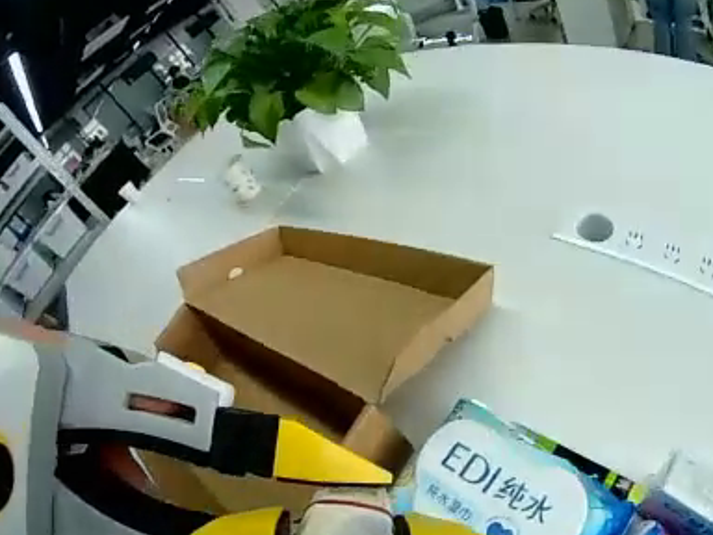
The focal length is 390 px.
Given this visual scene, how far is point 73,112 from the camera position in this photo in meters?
4.431

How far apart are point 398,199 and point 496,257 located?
0.600 ft

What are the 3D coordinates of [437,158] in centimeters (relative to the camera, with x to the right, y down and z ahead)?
(11.8, -16.2, 55.3)

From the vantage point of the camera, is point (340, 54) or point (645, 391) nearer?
point (645, 391)

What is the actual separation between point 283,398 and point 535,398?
240 mm

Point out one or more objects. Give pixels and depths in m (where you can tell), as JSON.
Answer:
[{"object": "white table", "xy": [621, 147], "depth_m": 0.409}, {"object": "open cardboard shoe box", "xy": [324, 314], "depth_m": 0.351}, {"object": "leafy plant", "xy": [296, 64], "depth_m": 0.518}, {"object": "grey socket strip", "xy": [686, 268]}, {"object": "soft wipes pack", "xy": [518, 500], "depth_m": 0.170}]

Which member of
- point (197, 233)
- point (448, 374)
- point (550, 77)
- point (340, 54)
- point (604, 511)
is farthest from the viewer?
point (197, 233)

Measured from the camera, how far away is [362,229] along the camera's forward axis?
1.679 ft

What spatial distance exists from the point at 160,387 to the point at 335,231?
1.424 feet

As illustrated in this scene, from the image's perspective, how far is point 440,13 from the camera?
2861 mm

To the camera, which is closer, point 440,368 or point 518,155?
point 440,368

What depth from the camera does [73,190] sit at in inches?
63.24

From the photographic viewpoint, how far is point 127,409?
0.109 m

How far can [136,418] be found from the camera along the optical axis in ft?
0.356

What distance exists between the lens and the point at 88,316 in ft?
2.721

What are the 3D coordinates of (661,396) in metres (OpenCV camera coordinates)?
(0.233, 0.085, 0.218)

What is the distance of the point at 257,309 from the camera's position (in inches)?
14.71

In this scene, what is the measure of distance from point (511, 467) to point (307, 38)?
53.7cm
